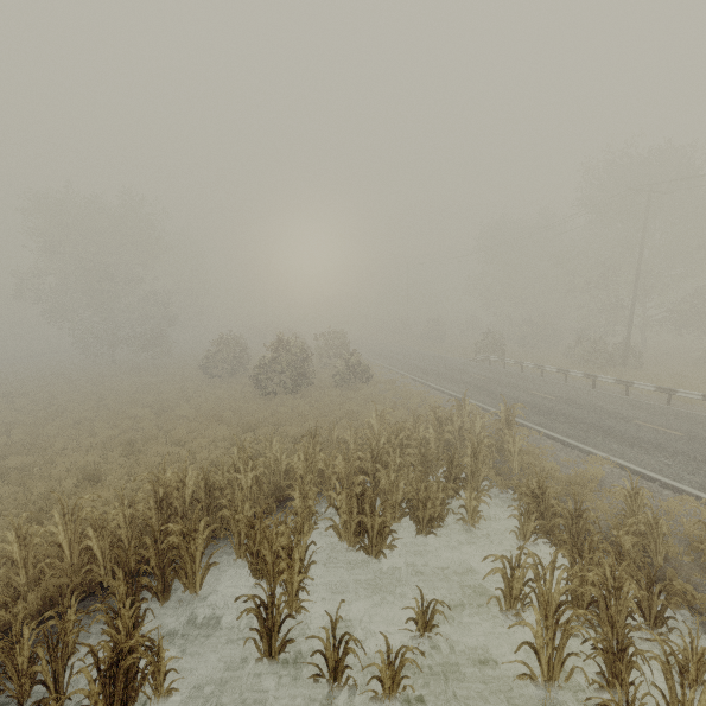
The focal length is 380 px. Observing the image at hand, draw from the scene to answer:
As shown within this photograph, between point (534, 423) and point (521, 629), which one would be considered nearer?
point (521, 629)

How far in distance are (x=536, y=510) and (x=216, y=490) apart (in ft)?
25.5

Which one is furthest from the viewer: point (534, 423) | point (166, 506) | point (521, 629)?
point (534, 423)

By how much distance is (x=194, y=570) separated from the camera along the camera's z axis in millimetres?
6848

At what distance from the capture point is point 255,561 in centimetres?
757

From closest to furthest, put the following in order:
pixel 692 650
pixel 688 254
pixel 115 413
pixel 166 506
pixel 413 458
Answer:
pixel 692 650
pixel 166 506
pixel 413 458
pixel 115 413
pixel 688 254

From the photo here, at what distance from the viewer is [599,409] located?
16.8 metres

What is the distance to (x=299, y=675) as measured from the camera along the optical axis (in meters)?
5.96

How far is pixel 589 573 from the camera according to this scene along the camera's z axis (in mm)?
6073

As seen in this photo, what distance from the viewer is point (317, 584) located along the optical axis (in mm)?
7808

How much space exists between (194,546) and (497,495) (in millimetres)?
8188

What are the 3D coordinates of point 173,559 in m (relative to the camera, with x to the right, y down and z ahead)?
(-3.37, 3.88, 7.03)

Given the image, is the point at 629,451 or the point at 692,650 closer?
the point at 692,650

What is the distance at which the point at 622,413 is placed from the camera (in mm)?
16170

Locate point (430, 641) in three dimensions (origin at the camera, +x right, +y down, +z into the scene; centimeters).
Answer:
(126, 476, 626)

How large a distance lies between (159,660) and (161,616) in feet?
6.28

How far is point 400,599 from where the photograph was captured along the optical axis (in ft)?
24.6

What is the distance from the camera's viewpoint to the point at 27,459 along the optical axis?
13.0 meters
